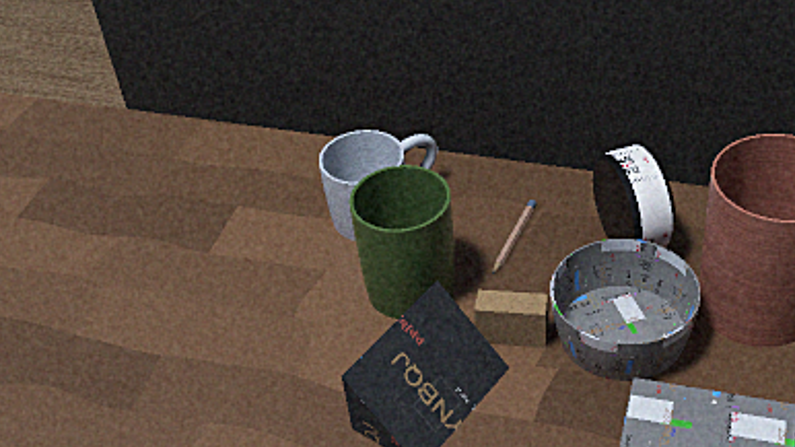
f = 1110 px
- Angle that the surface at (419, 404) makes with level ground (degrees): 43 deg
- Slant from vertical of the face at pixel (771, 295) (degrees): 1 deg
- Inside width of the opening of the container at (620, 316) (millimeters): 105 mm
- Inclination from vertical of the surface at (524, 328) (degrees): 0 deg
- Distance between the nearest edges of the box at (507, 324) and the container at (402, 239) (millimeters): 31 mm
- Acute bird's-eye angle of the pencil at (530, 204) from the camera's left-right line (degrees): 65 deg
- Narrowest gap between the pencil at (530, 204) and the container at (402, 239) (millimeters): 31 mm
